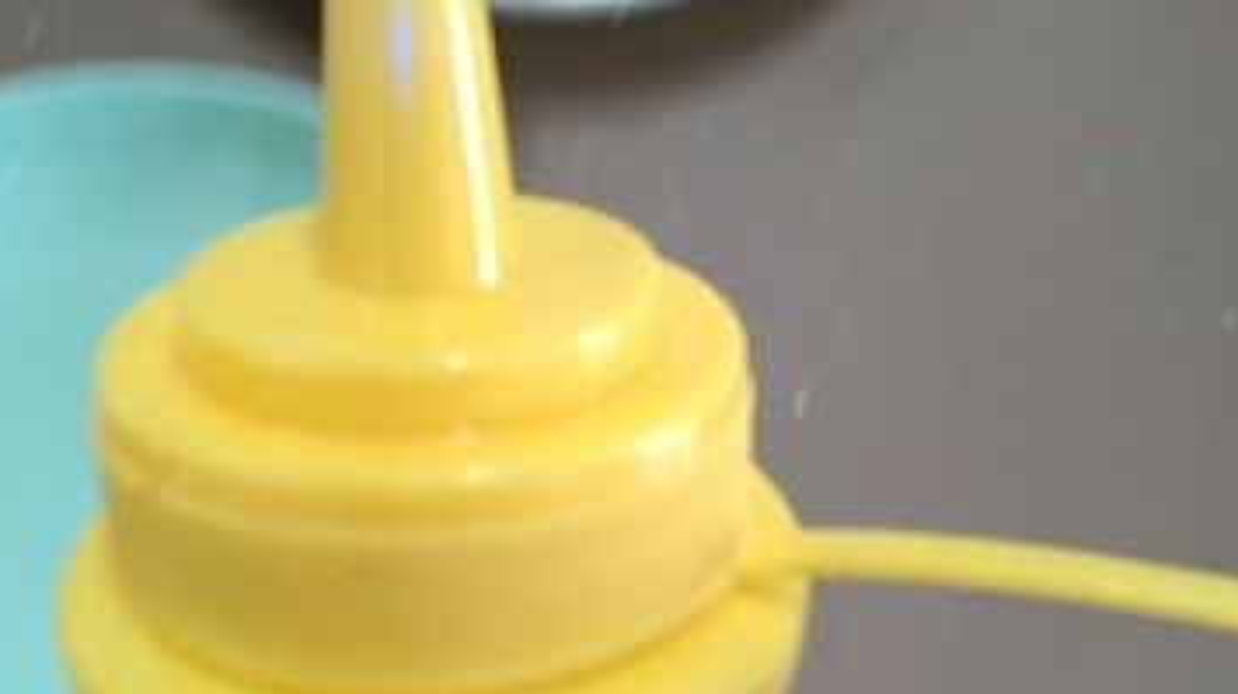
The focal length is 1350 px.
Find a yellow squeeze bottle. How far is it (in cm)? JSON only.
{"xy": [427, 667], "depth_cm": 6.3}
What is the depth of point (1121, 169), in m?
0.306
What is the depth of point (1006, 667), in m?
0.272
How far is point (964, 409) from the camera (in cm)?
28.7
